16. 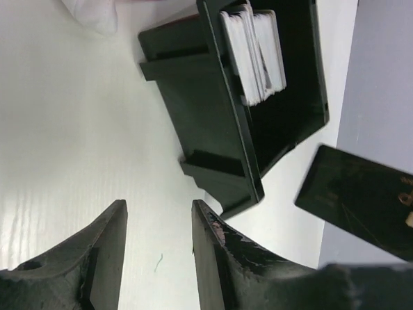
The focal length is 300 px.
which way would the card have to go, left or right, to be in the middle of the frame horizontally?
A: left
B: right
A
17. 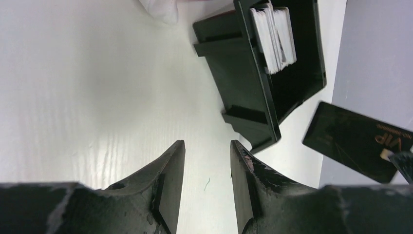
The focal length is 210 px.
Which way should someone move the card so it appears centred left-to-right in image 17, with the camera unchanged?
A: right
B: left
B
